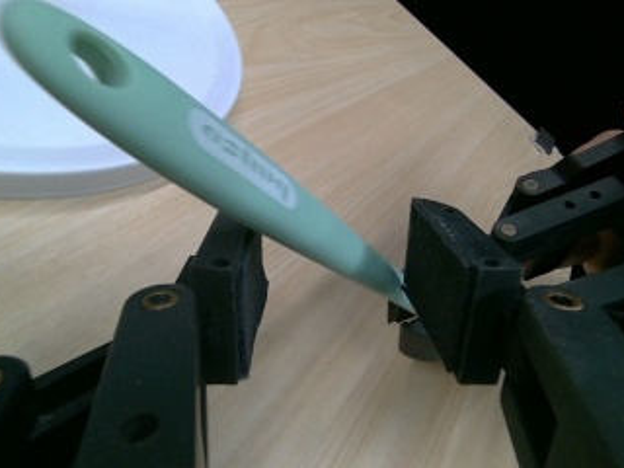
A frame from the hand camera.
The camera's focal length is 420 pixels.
Is a mint-green handle in the frame? (Y/N)
Answer:
Y
point x=32, y=223 vs point x=248, y=330, which is further away
Answer:
My answer is point x=32, y=223.
Point x=355, y=297 to point x=14, y=80, how far?
Answer:
I'd say 6.0 inches.
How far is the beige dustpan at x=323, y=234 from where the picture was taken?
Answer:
I'd need a view that shows the beige dustpan, and this one doesn't.
